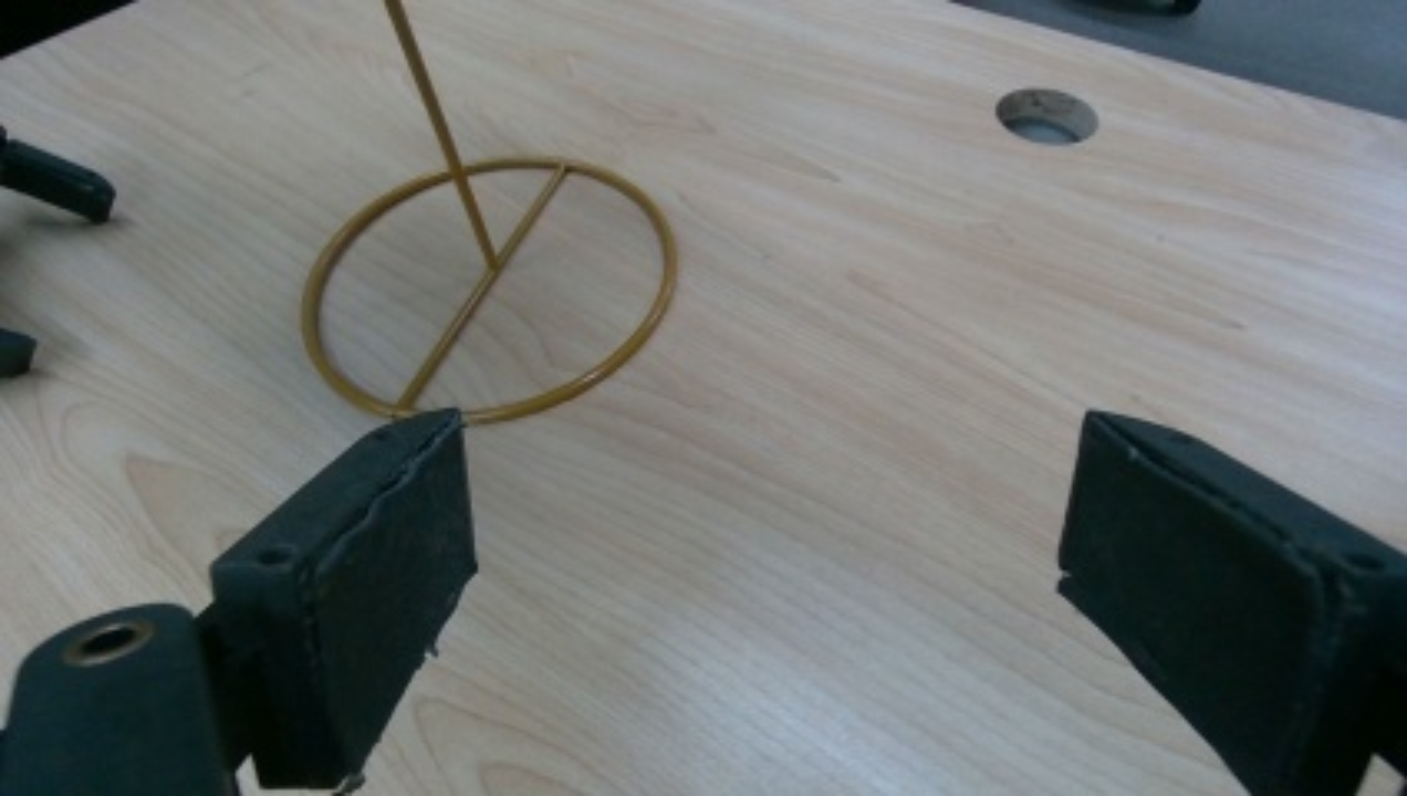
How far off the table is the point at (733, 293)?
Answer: roughly 0 millimeters
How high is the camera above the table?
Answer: roughly 216 millimeters
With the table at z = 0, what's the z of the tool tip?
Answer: roughly 120 millimeters
